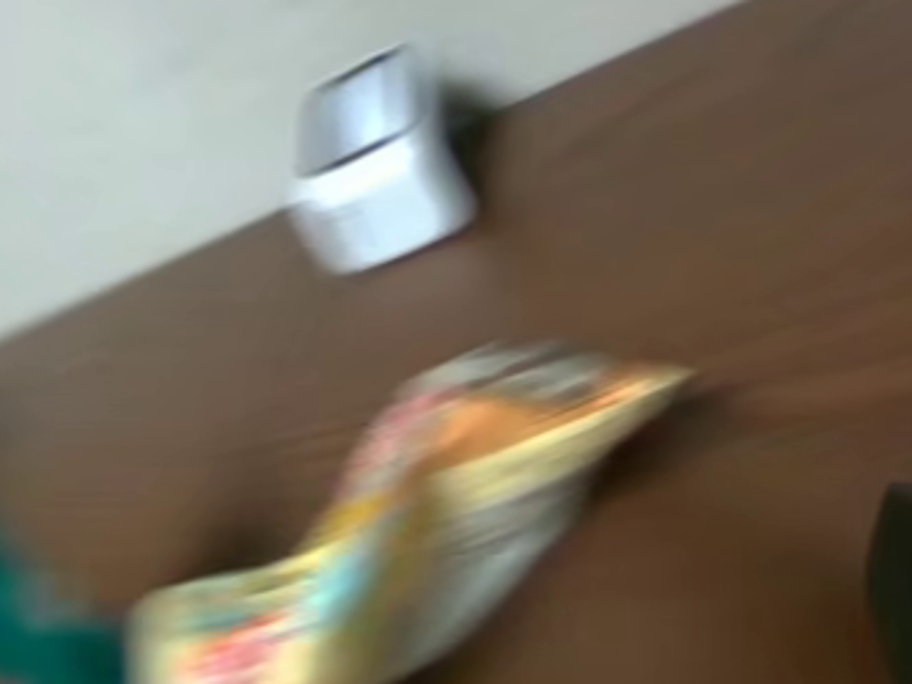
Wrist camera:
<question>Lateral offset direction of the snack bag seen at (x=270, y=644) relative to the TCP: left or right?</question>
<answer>Should be left.</answer>
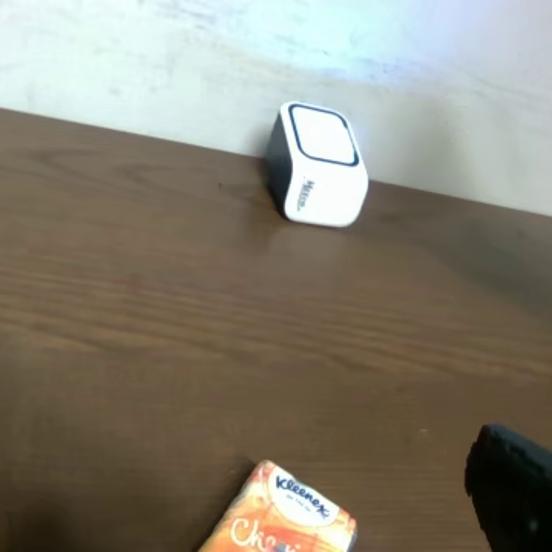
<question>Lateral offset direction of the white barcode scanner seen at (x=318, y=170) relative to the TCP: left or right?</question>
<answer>Should be right.</answer>
